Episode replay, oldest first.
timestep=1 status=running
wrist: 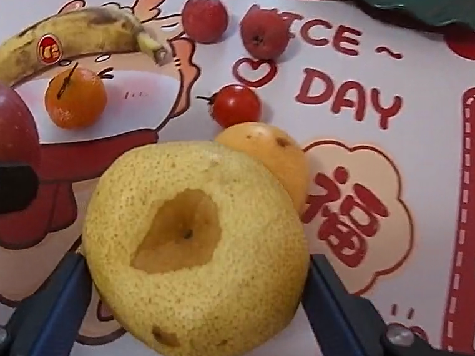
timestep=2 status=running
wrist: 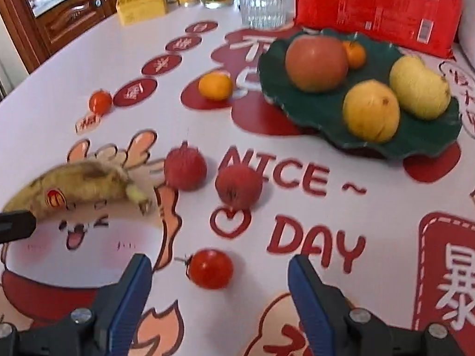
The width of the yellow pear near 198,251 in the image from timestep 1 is 0.059 meters.
